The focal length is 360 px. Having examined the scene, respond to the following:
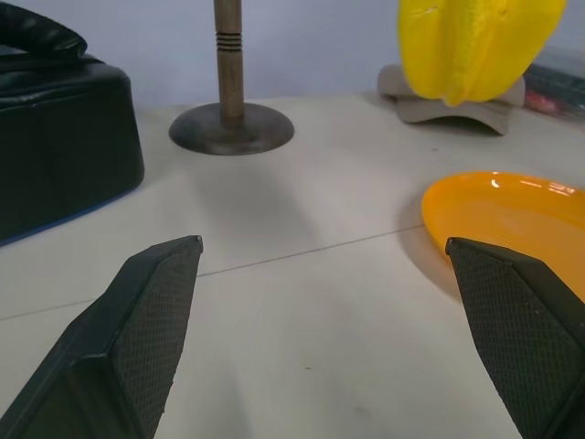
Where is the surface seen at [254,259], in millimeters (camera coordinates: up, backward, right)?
(-29, -280, -29)

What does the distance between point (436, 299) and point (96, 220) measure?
28.4 centimetres

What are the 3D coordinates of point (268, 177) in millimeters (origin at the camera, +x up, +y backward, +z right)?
(46, -389, -26)

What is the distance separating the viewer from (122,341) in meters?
0.059

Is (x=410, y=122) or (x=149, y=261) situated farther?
(x=410, y=122)

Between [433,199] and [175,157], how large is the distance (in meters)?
0.285

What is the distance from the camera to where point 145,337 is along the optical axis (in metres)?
0.066

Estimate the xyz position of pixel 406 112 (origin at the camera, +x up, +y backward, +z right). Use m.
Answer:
(0.166, -0.552, 0.173)

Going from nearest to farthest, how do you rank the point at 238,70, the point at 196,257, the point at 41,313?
1. the point at 196,257
2. the point at 41,313
3. the point at 238,70

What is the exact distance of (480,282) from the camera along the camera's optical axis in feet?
0.281

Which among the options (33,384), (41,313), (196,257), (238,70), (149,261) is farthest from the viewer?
(238,70)

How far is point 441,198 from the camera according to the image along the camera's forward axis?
1.094 ft

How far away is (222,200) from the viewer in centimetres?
35.0

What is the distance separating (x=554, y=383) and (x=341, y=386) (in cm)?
14.5

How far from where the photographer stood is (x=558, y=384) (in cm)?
6.1

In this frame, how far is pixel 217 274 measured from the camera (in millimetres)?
263

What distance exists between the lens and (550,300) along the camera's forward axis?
0.066m

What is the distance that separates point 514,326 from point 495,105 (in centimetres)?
53.4

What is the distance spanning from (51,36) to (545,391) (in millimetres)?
425

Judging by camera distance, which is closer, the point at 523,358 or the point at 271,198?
the point at 523,358

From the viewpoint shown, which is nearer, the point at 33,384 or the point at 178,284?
the point at 33,384

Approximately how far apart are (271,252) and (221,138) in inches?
8.41

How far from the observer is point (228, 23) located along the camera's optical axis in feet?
1.373
